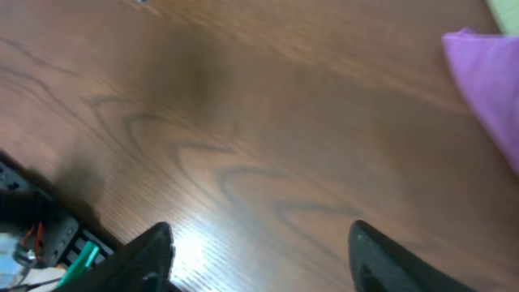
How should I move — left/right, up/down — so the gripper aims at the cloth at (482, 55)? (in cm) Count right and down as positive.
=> [29.2, -3.6]
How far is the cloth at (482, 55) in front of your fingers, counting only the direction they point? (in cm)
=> 28.9
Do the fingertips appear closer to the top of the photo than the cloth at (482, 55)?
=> no
